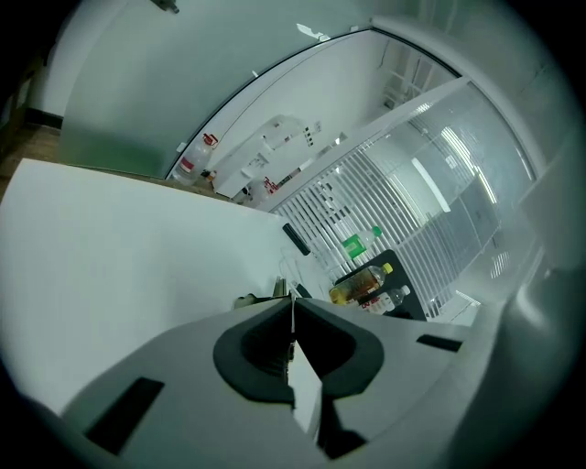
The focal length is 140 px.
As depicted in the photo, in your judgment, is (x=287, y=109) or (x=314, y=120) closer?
(x=287, y=109)

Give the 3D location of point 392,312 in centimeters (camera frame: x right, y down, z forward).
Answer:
(35.1, 28.5, 37.9)

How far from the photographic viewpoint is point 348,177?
50.4cm

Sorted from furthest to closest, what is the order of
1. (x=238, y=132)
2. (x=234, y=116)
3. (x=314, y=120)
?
1. (x=314, y=120)
2. (x=238, y=132)
3. (x=234, y=116)

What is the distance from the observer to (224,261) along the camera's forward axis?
15.6cm

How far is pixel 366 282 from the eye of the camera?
0.357m

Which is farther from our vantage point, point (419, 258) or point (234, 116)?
point (234, 116)

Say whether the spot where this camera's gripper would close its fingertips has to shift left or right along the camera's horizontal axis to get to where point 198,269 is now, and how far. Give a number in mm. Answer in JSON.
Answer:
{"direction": "left", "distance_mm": 101}

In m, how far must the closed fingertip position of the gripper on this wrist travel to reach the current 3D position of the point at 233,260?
0.104

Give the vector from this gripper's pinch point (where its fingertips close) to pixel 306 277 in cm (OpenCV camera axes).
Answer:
(2.8, 6.2, 22.7)

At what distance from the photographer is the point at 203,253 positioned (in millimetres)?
136

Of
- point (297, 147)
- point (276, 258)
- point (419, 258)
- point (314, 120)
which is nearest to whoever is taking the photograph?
point (276, 258)

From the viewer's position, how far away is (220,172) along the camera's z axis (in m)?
1.549

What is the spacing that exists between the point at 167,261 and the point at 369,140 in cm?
68.3

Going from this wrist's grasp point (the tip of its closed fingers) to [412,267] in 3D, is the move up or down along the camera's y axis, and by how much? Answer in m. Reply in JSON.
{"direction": "down", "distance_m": 0.089}

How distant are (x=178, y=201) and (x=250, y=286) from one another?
139 millimetres

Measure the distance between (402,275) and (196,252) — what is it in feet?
1.826

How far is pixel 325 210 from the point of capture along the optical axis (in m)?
0.525

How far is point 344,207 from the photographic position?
0.510 metres

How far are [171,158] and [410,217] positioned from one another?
1.598 metres

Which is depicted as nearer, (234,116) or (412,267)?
(412,267)

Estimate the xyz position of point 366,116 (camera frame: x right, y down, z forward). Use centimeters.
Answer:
(154.7, -237.6, 216.1)

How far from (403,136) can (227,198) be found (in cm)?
190.5

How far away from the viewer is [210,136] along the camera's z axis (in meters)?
1.022

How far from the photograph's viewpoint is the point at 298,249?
417 mm

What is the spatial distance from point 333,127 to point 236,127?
172.7cm

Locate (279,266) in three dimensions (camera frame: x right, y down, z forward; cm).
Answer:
(-2.3, 6.7, 26.0)
